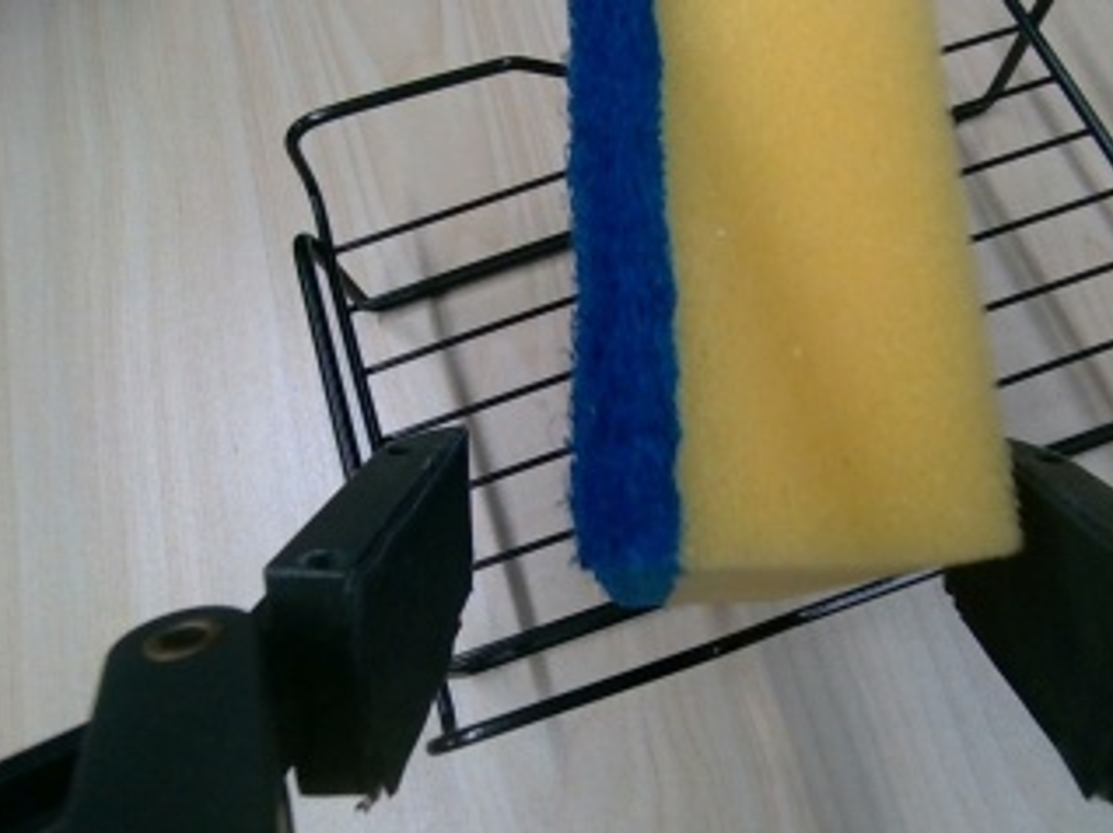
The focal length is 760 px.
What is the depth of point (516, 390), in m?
0.214
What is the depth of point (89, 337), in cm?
23.0
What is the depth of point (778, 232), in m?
0.066
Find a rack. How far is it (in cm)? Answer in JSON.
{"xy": [432, 302], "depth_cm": 22.6}
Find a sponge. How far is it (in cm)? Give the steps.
Position in the image: (789, 463)
Opposite edges: (579, 302), (974, 302)
Size in the image = 974 - 579 = 395 px
Physical size ≈ 3.4 cm
Depth = focal length · physical size / size in the image = 760 · 3.4 / 395 = 6.5 cm
